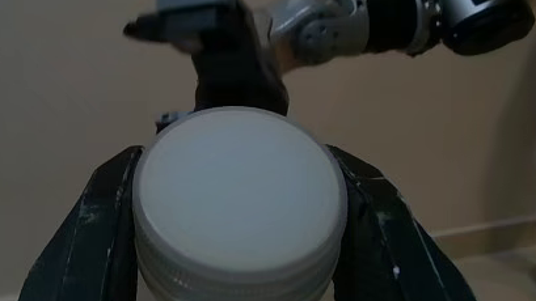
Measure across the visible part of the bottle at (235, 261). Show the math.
Physical size ≈ 3.1 cm
Endpoints: (139, 261), (336, 261)
Size in pixels = 336 - 139 = 197 px
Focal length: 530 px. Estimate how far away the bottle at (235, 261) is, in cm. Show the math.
Distance = focal length × physical size / size in pixels = 530 × 3.1 / 197 = 8.3 cm
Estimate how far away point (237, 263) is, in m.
0.076
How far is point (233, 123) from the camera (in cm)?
9.8
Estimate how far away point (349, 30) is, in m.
0.378
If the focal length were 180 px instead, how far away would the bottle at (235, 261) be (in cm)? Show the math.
Distance = focal length × physical size / size in pixels = 180 × 3.1 / 197 = 2.8 cm
